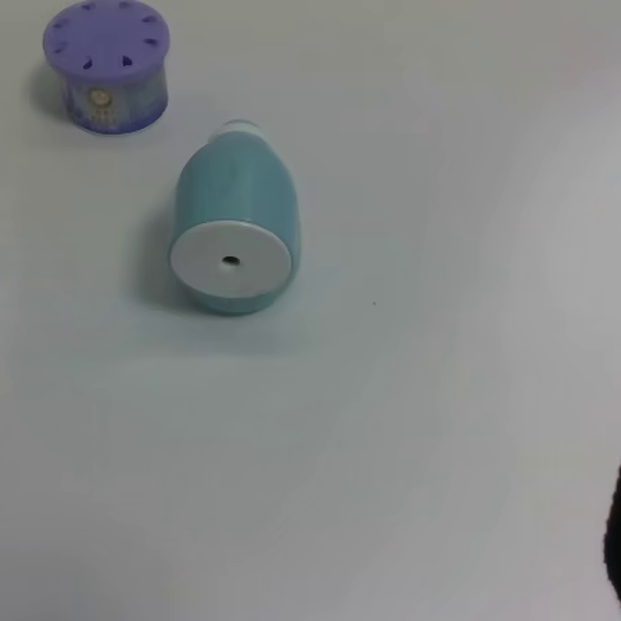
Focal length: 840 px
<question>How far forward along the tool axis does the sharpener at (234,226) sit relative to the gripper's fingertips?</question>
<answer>approximately 27.1 centimeters</answer>
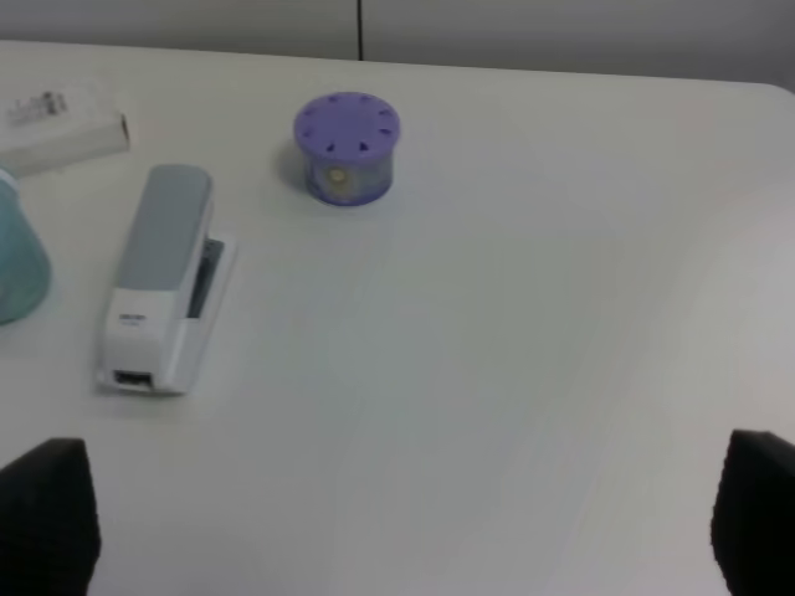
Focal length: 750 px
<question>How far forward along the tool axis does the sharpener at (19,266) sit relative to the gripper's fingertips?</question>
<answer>approximately 34.1 centimeters</answer>
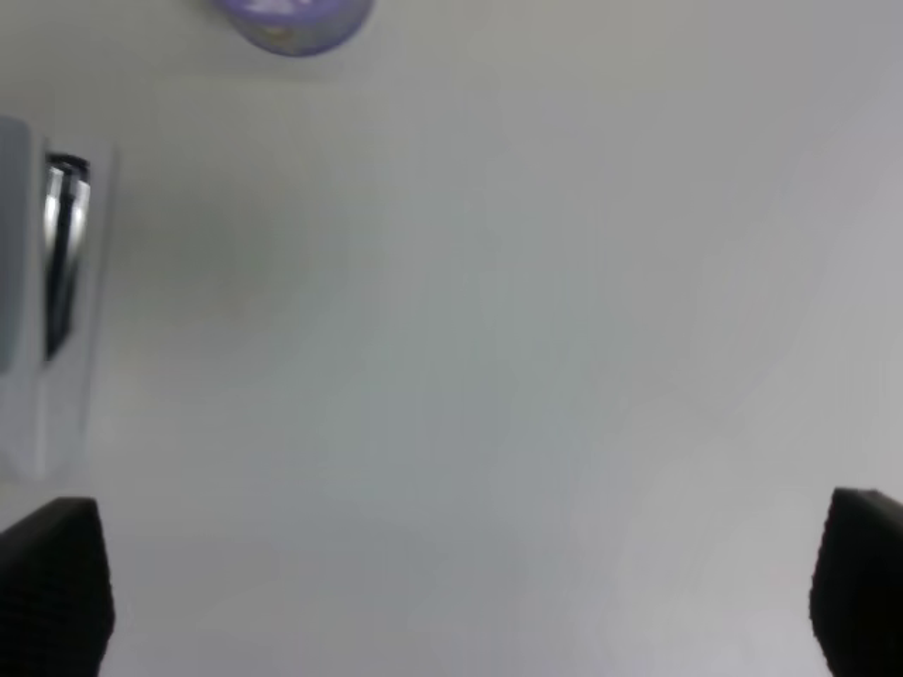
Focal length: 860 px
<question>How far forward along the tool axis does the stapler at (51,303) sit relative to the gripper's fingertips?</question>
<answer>approximately 19.0 centimeters</answer>
